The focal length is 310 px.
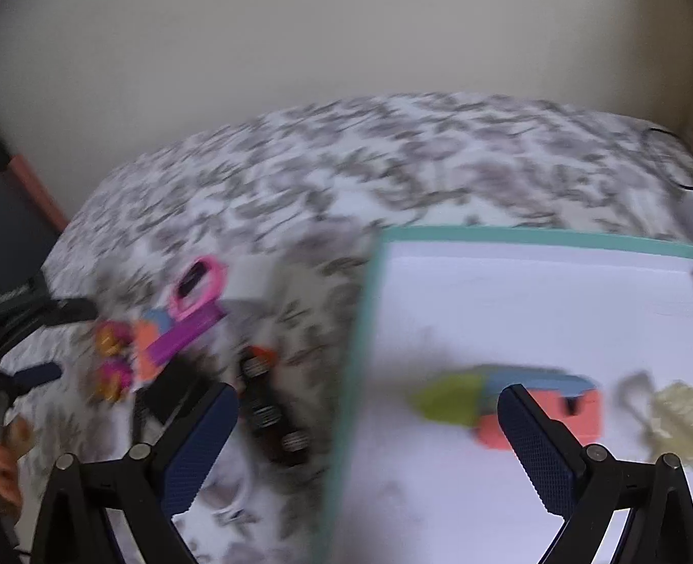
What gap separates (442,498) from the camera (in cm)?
13.1

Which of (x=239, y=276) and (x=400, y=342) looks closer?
(x=400, y=342)

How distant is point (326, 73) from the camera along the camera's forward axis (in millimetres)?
410

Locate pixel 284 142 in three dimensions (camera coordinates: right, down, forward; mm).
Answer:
(-86, -188, 390)

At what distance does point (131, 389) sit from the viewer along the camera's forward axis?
226mm

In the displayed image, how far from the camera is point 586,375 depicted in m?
0.142

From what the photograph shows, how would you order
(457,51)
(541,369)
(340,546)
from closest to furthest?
(340,546), (541,369), (457,51)

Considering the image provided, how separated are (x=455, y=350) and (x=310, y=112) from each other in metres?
0.407

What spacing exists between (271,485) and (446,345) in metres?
0.139

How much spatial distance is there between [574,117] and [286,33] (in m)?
0.433

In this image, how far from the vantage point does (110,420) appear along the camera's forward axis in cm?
21.2

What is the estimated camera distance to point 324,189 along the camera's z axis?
0.297m

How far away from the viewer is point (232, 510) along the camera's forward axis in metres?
0.152

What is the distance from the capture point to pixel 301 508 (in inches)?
5.78

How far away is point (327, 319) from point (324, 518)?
130 millimetres

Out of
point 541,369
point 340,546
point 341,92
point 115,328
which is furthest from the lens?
point 341,92

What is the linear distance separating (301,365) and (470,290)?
12.3 cm

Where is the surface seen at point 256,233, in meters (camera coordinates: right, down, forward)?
(-0.087, -0.047, 0.291)

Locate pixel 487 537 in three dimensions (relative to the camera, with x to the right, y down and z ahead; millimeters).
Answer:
(71, 133, 110)

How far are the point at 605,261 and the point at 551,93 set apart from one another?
0.328m

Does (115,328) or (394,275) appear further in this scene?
(115,328)

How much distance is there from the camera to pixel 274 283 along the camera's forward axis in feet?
0.752

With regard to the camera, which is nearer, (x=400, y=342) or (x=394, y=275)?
(x=400, y=342)
